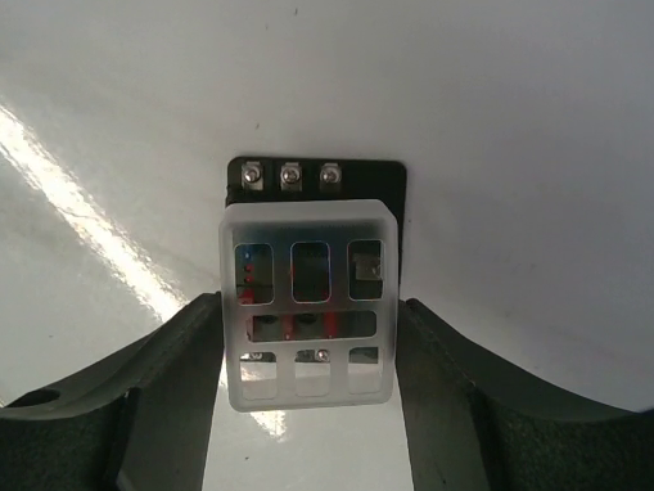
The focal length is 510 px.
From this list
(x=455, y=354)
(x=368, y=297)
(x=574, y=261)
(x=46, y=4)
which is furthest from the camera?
(x=574, y=261)

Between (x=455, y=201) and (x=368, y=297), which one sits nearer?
(x=368, y=297)

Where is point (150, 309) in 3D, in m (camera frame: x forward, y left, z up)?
(0.211, 0.074, -0.027)

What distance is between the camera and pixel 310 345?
14.9cm

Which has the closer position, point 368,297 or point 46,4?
point 368,297

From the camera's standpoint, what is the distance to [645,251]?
21.2 centimetres

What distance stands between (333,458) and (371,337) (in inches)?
4.18

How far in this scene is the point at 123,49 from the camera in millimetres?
187

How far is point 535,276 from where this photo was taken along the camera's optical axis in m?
0.213

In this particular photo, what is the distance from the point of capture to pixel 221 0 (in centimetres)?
18.4

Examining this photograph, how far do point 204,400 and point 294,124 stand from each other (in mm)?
114

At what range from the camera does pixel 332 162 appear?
0.198 metres

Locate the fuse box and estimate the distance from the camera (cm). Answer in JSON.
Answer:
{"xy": [316, 178], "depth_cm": 19.9}

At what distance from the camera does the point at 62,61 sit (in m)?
0.187

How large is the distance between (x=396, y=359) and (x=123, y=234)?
12.2 centimetres

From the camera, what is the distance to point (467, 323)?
21.7 cm

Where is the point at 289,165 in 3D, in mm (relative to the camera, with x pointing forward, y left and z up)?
(197, 15, 31)

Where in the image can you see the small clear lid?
[309, 378]

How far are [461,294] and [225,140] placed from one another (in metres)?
0.116
